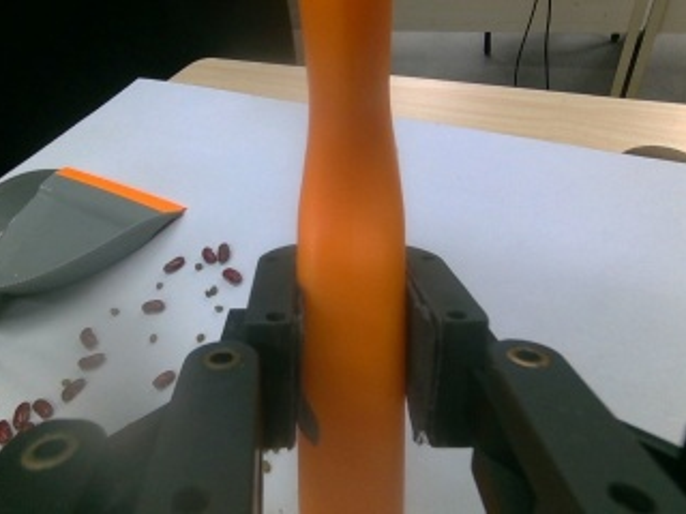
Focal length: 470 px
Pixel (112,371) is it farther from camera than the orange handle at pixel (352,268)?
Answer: Yes
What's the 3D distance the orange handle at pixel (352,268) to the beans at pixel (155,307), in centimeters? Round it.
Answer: 25 cm
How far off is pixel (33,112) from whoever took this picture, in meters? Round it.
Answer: 0.77 m
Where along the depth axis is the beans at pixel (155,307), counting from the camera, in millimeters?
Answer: 297 mm
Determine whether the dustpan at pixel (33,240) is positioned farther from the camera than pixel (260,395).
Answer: Yes
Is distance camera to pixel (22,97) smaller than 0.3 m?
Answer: No
